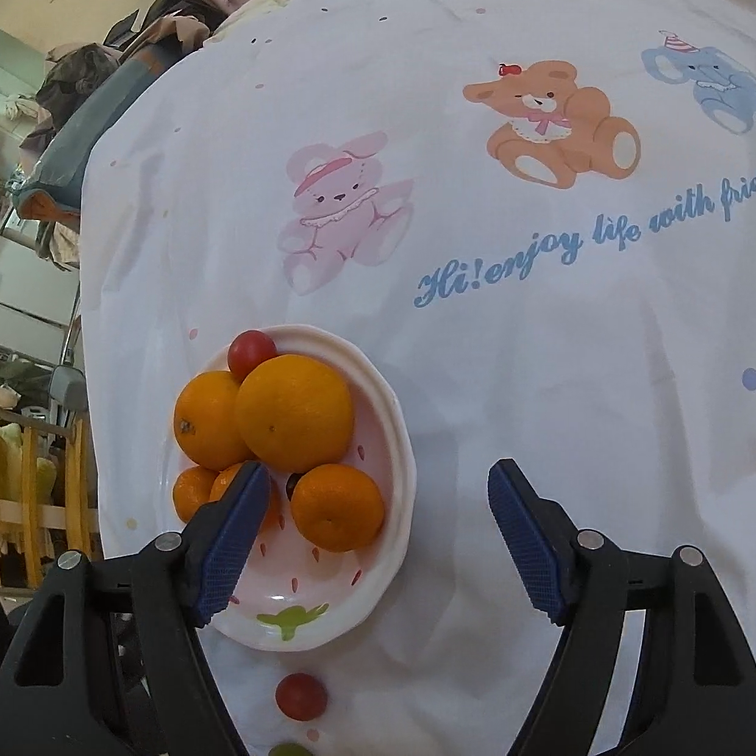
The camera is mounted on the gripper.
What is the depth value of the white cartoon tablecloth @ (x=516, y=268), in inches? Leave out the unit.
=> 7.0
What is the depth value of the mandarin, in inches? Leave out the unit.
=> 6.3
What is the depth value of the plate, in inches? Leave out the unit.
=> 6.3
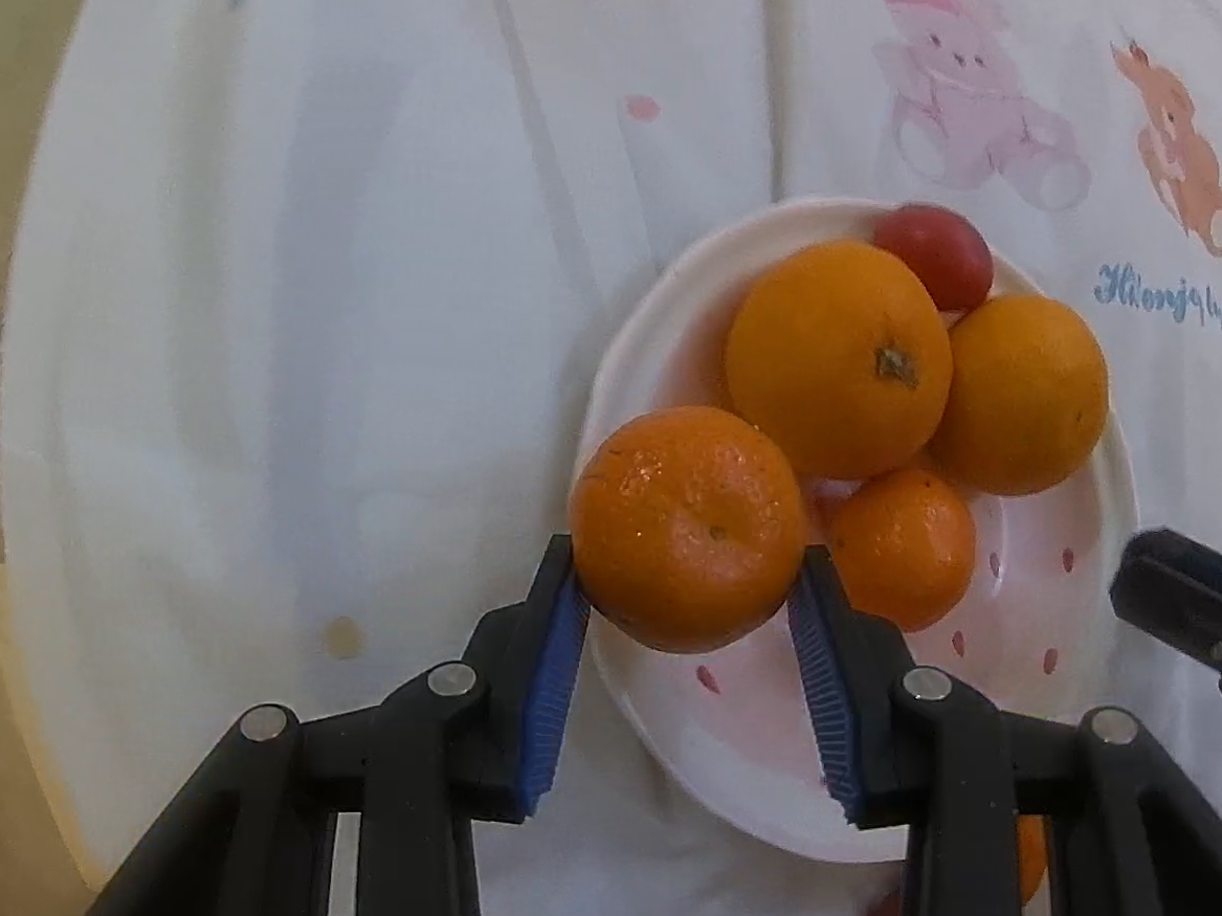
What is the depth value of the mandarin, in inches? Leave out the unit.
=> 3.9
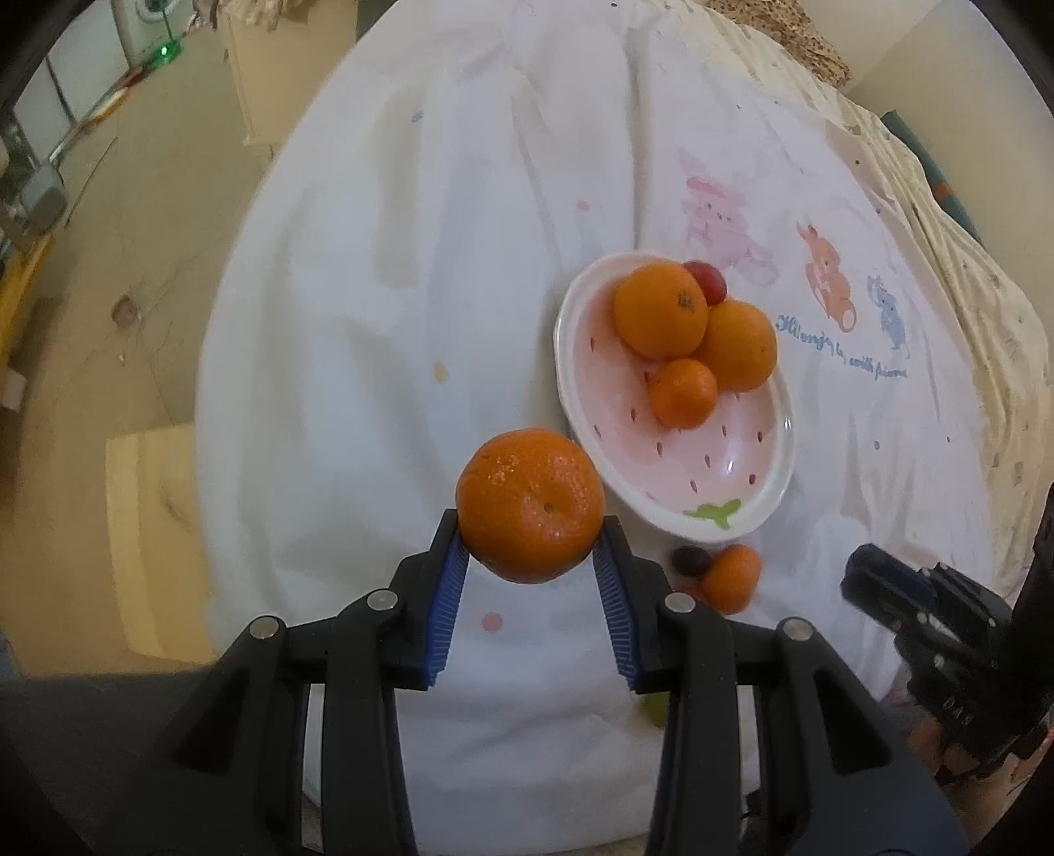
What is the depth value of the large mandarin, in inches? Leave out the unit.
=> 3.9
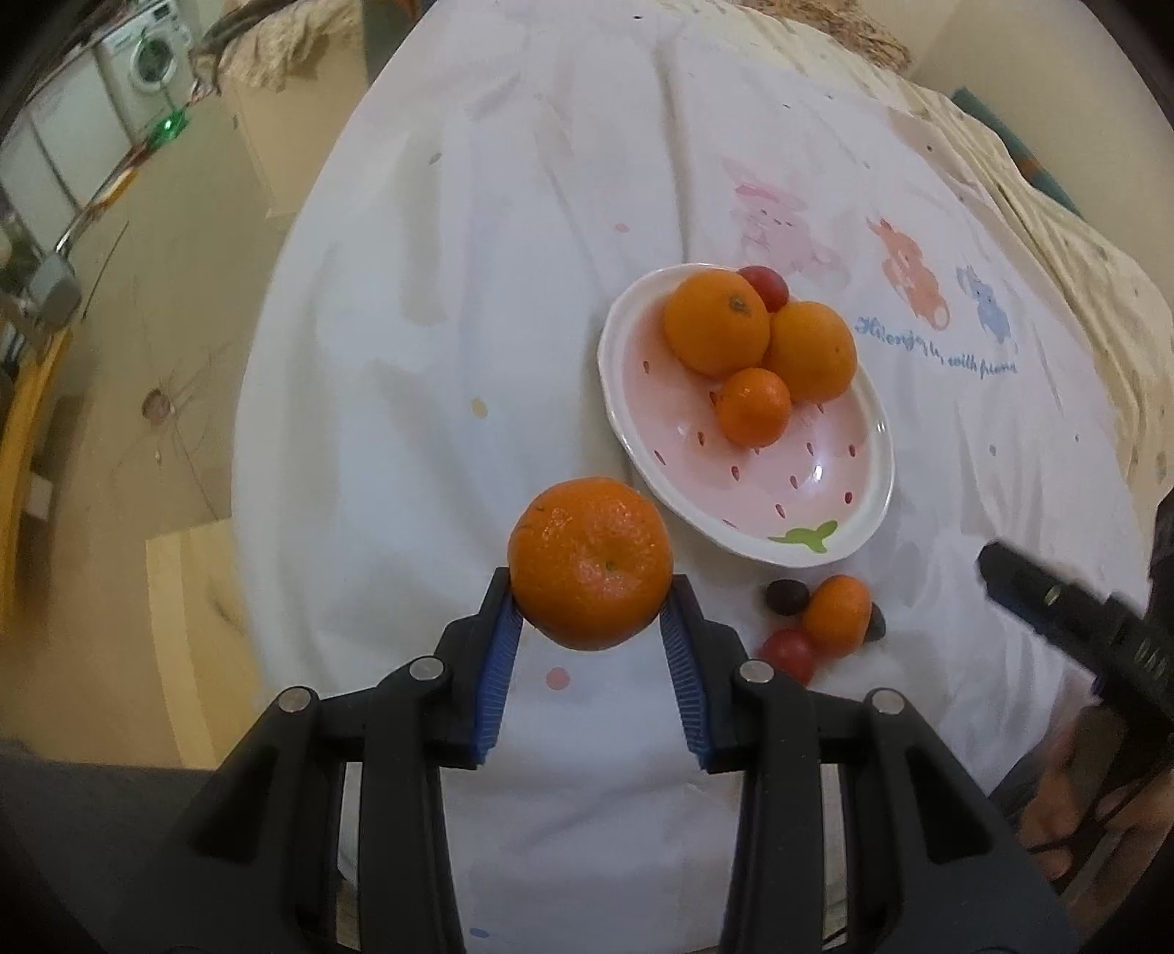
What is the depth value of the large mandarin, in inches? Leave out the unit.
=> 3.9
